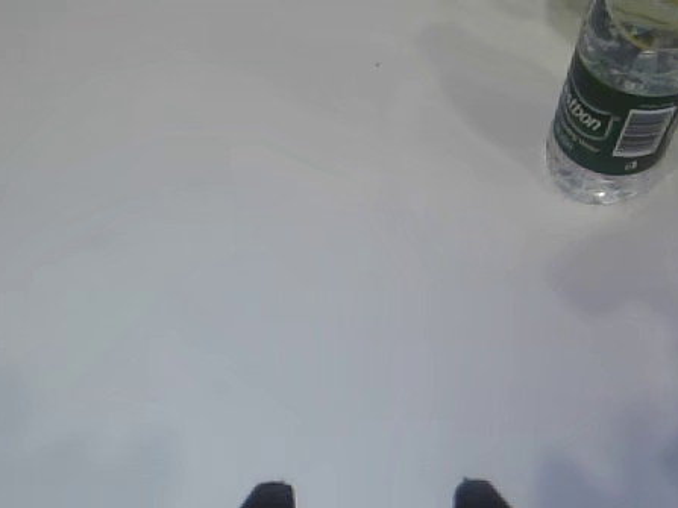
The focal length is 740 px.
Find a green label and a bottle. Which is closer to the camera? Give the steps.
Green label: at (616, 132), depth ≈ 34.5 cm
Bottle: at (646, 52), depth ≈ 31.0 cm
Depths: 31.0 < 34.5
Answer: bottle
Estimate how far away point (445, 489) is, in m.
0.328
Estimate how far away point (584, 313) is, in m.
0.367
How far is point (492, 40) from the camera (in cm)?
45.2
